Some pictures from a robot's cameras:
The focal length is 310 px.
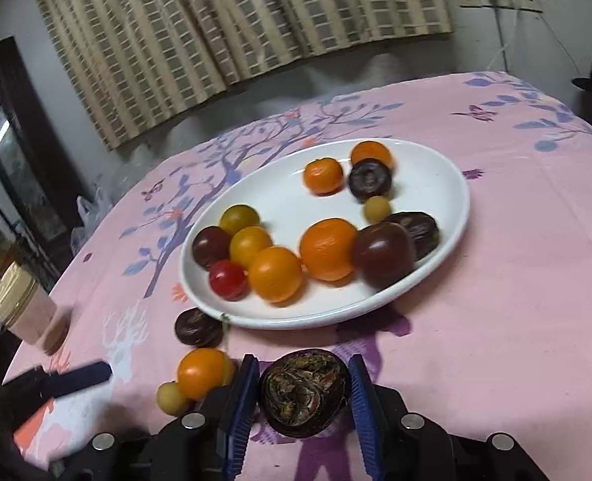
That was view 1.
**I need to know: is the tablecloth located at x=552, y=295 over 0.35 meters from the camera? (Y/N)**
N.

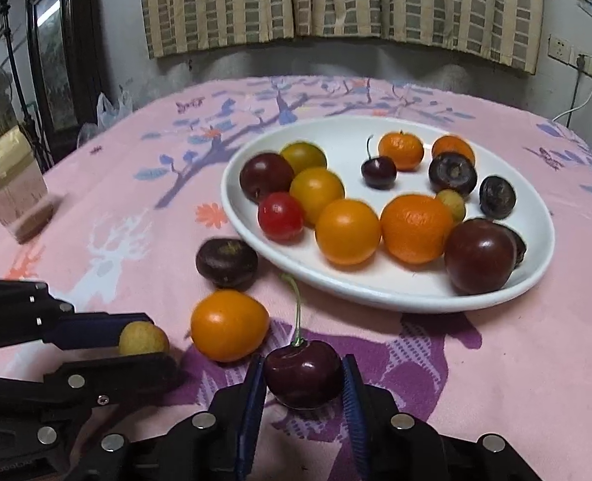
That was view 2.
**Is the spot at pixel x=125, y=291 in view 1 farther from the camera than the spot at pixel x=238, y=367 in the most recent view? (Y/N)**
Y.

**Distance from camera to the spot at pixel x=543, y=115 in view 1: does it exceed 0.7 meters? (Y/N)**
N.

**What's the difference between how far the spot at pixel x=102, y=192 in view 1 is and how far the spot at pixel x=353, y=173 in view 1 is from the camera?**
Approx. 0.932 meters.

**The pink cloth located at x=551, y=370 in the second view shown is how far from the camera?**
Approx. 0.117 meters.

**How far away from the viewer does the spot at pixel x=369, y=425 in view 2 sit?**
Approx. 0.072 meters.

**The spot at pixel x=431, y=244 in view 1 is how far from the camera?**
Approx. 0.191 meters.

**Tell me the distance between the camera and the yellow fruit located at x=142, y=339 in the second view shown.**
Approx. 0.120 meters.

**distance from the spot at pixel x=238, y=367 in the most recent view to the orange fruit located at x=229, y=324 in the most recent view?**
Approx. 0.028 meters.

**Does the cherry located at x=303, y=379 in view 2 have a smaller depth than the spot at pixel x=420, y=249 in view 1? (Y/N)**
Y.

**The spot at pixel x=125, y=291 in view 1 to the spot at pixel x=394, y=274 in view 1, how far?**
Approx. 0.318 meters.

